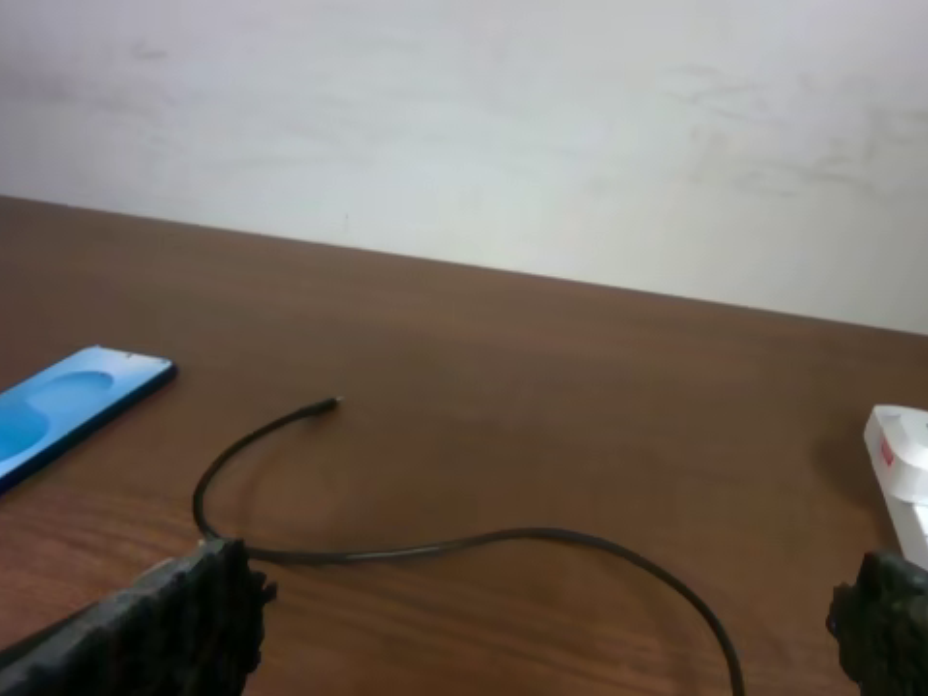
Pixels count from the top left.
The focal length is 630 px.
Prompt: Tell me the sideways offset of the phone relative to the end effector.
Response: Left: 31.2 centimeters.

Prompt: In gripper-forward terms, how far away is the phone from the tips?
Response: 23.8 centimeters.

